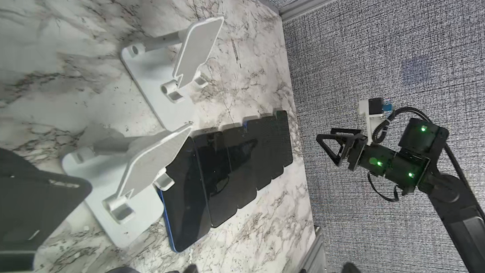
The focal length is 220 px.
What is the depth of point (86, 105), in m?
0.239
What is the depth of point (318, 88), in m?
0.767
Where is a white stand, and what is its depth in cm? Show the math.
Position in the image: (122, 217)
Opposite edges: (88, 206), (184, 141)
Apparent span = √((184 − 88)² + (206 − 141)²) = 116 px
True span ≈ 12.1 cm
Depth = focal length × true span ÷ apparent span = 220 × 12.1 ÷ 116 = 22.9 cm
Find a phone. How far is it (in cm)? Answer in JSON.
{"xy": [187, 217], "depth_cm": 32.7}
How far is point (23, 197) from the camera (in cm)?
12.5
